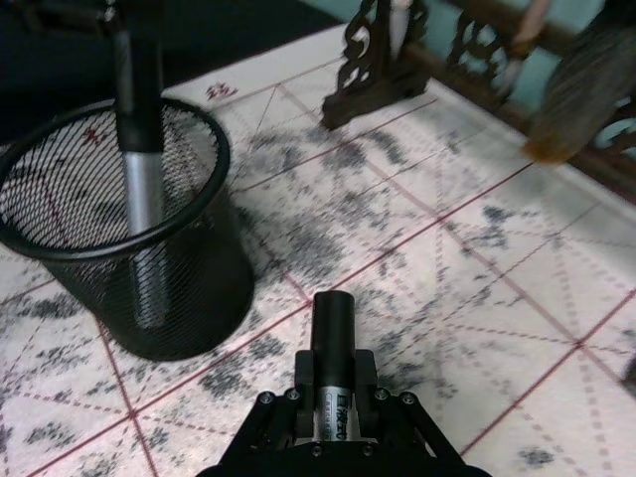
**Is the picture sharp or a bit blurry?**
It is a bit soft and blurry, with visible grain.

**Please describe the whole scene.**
A gripper holds a black and silver marker-like object above a pale surface patterned with red lines and grey speckles. To the left is a black mesh cup with a similar black and silver object in it. At the upper right is a dark, ornately carved stand with brush-like items hanging from it.

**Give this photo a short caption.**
Gripper holding a marker beside a mesh cup

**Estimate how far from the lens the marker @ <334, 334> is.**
It's roughly 16.6 centimeters from the lens.

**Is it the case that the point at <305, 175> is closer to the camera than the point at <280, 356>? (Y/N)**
N.

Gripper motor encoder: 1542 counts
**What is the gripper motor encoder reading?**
The gripper motor encoder reads 1542 counts.

